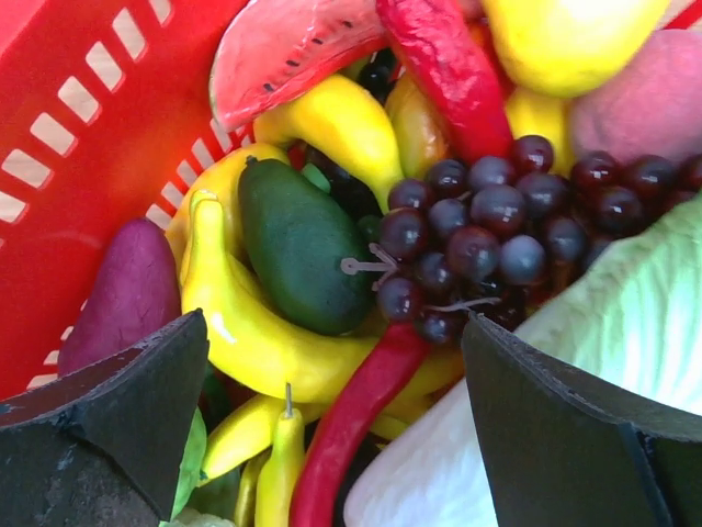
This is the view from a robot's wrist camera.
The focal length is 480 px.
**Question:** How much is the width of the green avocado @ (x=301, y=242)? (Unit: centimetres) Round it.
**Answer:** about 5 centimetres

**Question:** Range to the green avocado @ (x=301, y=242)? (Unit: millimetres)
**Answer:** about 226 millimetres

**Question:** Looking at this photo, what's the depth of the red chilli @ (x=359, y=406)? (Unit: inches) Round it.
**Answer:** about 8 inches

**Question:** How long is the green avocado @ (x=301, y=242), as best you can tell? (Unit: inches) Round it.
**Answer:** about 4 inches

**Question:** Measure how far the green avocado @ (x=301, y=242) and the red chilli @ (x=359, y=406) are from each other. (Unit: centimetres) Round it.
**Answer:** about 8 centimetres

